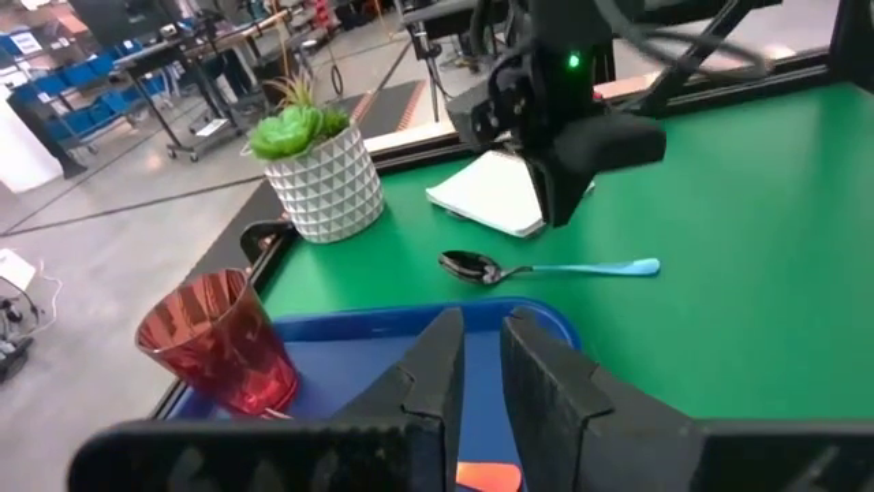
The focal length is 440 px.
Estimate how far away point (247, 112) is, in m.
4.702
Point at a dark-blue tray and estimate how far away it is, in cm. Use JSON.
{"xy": [344, 346], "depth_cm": 45.2}
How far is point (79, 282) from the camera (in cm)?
321.3
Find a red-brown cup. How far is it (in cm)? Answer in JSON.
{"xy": [205, 334], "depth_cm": 32.9}
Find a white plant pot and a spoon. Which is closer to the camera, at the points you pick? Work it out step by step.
White plant pot: pixel (325, 185), depth ≈ 60.0 cm
Spoon: pixel (469, 265), depth ≈ 48.8 cm
Comparison: 48.8 < 60.0
Answer: spoon
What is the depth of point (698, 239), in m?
0.451
